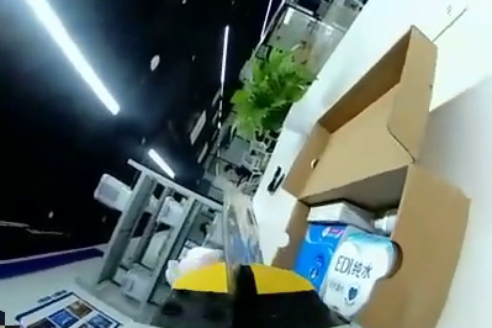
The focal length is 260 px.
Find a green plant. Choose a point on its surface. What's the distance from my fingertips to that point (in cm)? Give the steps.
Where the fingertips would meet: at (256, 252), depth ≈ 12.8 cm
Green plant: at (279, 83), depth ≈ 86.1 cm
Ahead = object depth - fingertip depth = 86.1 - 12.8 = 73.3 cm
Right of the fingertips ≈ 14.2 cm
Down from the fingertips ≈ -27.3 cm
Distance = √(ahead² + right² + down²) = √(73.3² + 14.2² + (-27.3)²) = 79.5 cm
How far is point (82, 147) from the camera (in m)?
2.695
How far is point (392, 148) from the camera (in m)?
0.212
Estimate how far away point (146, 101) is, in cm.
359.7
